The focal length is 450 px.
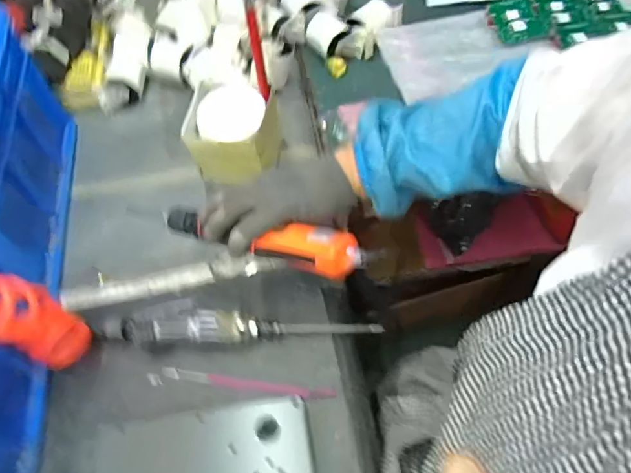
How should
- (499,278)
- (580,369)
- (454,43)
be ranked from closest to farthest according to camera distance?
(580,369)
(454,43)
(499,278)

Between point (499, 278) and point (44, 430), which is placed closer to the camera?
point (44, 430)

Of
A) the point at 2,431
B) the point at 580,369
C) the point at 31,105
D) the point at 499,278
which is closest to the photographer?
the point at 580,369

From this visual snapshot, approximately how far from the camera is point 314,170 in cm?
47.6

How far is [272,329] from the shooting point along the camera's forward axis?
0.54 meters

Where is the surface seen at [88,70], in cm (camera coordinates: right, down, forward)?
(-38.7, -28.2, 76.1)

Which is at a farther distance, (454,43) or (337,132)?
(454,43)

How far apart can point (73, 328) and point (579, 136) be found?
509 mm

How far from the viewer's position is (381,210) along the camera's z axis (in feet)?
1.59

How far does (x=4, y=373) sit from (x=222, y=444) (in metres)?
0.26

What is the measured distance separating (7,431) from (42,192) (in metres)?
0.32

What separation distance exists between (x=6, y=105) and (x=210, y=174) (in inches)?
10.82

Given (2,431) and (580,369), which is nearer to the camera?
(580,369)

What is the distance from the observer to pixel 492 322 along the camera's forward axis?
0.26m

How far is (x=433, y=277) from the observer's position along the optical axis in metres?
1.05

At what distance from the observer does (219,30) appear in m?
0.77

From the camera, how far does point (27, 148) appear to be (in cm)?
60.6

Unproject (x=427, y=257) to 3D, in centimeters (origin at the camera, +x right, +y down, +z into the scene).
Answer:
(25.4, 5.0, 104.6)

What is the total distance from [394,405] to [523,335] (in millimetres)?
248

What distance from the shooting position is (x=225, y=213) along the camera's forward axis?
1.501 ft

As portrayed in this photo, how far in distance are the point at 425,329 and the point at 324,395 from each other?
70.5 centimetres

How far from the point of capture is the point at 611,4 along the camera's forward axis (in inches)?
31.40

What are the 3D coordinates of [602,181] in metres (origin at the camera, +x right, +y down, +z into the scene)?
(0.160, -0.030, 0.263)
